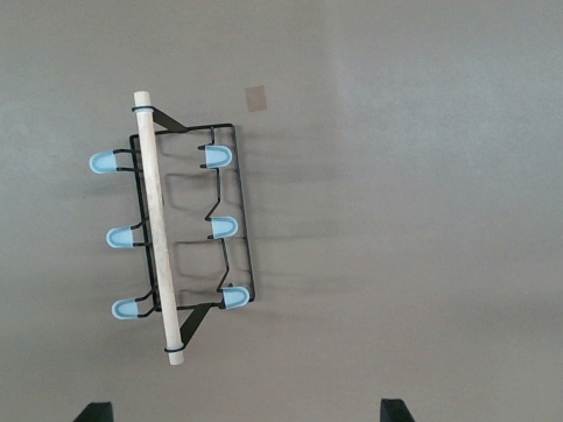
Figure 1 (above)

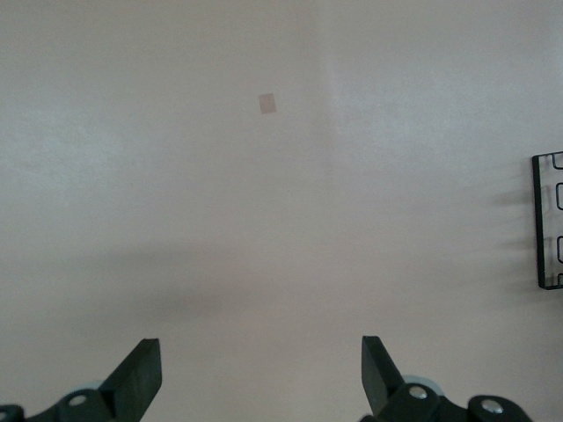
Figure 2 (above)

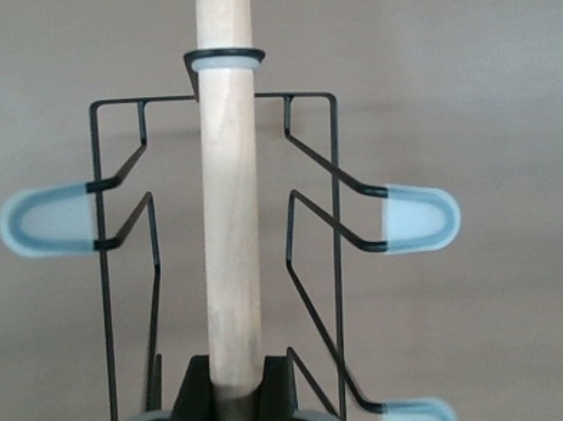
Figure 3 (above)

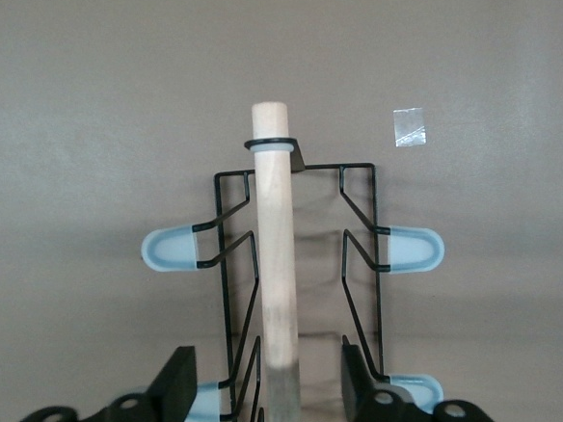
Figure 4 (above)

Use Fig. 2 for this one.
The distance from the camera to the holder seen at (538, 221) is 0.562 m.
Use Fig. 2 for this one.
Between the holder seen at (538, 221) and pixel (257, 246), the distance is 0.468 m.
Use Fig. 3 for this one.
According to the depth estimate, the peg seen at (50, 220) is 0.156 m from the camera.
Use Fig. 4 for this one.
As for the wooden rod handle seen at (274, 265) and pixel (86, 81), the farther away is pixel (86, 81).
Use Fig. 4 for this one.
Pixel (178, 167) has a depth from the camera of 0.320 m.
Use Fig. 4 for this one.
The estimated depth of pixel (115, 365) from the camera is 0.335 m.
